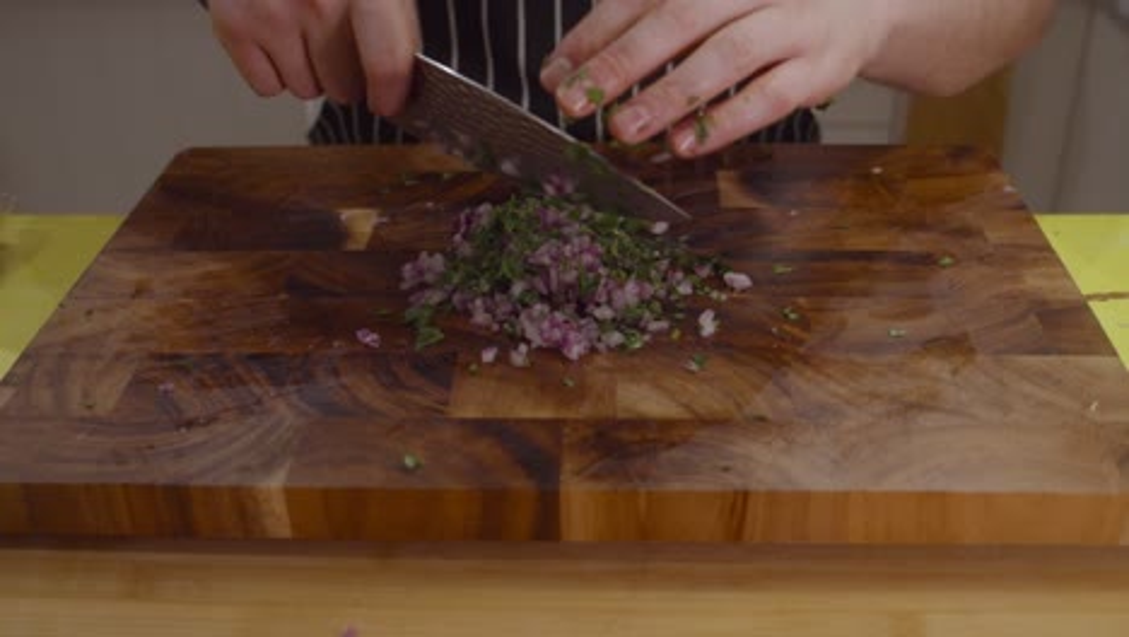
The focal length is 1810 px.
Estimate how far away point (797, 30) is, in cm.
96.2
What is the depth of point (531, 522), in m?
0.828
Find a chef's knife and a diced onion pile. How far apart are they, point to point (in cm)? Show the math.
Chef's knife: pixel (517, 143), depth ≈ 97.7 cm
Diced onion pile: pixel (563, 281), depth ≈ 94.2 cm
Difference in the image plane ≈ 7.9 cm
Depth difference = 97.7 − 94.2 = 3.5 cm
Total distance = √(difference in the image plane² + depth difference²) = √(7.9² + 3.5²) = 8.6 cm
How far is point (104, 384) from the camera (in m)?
0.892
